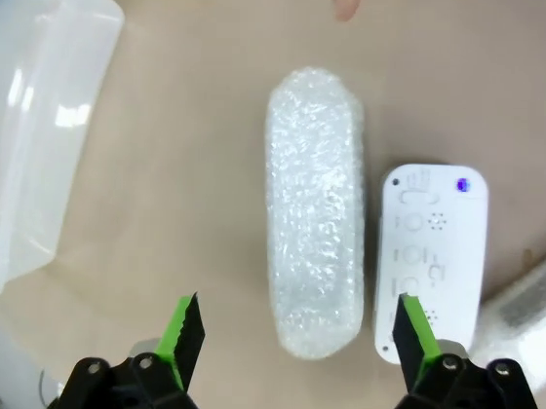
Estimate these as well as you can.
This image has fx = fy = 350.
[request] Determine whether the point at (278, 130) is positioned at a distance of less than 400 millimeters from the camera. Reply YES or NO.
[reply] YES.
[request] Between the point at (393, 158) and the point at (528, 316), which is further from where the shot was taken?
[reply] The point at (393, 158).
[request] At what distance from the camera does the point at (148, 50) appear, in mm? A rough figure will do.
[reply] Approximately 305 millimeters.
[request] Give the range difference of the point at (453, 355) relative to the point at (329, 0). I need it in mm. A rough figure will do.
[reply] Approximately -164 millimeters.
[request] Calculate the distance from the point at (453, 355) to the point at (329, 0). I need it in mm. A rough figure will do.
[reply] Approximately 275 millimeters.
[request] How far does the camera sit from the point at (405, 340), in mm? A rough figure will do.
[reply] Approximately 123 millimeters.
